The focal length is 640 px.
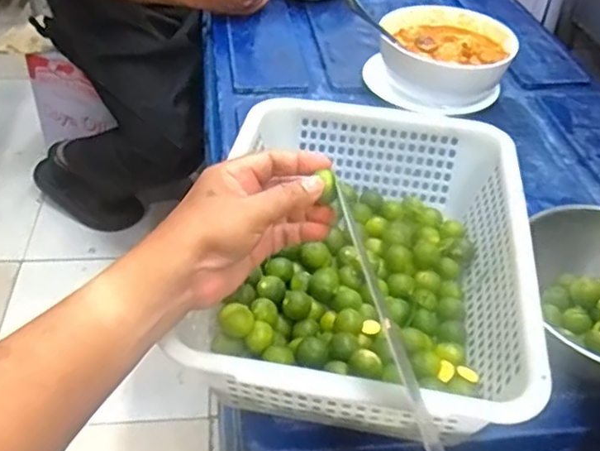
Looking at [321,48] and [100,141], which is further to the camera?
[100,141]

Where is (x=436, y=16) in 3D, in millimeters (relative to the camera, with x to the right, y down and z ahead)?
(201, -305, 931)

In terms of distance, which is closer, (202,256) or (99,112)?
(202,256)

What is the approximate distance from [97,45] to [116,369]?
900 mm

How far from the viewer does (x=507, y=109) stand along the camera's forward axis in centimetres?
89.3

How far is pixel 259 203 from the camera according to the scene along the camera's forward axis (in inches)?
16.33

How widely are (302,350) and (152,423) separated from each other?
698 mm

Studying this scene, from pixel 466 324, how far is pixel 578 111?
481 millimetres

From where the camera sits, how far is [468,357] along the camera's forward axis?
1.757 ft

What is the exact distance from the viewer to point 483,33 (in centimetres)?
91.3

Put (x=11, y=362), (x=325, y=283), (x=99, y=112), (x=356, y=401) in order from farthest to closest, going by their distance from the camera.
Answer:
(x=99, y=112) > (x=325, y=283) > (x=356, y=401) > (x=11, y=362)

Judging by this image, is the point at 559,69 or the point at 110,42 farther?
the point at 110,42

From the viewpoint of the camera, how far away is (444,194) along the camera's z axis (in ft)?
2.229

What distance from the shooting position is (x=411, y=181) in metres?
0.684

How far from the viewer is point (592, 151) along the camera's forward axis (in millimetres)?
817

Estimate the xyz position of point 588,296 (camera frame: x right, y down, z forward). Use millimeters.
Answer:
(259, 64, 578)

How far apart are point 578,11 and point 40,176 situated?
1.183 metres

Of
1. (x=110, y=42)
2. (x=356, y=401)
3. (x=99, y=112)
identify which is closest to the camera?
(x=356, y=401)

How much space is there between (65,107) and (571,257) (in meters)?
1.161

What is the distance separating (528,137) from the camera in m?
0.838

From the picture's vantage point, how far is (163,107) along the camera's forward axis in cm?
114.4

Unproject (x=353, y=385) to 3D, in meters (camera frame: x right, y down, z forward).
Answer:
(0.036, 0.107, 0.433)

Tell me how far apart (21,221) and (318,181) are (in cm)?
121.6
